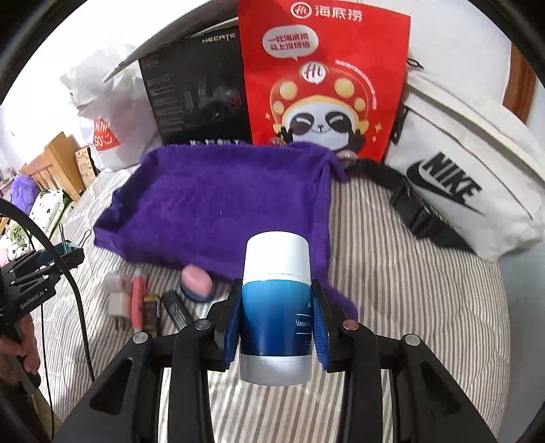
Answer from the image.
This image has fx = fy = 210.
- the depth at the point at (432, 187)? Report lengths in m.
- Roughly 0.240 m.
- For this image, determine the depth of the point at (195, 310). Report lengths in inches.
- Roughly 7.9 in.
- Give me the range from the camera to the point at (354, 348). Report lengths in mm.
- Roughly 62 mm.
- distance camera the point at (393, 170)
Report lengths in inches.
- Roughly 11.2 in.
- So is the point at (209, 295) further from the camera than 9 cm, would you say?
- Yes.
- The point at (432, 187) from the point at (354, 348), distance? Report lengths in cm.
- Roughly 28.8 cm.
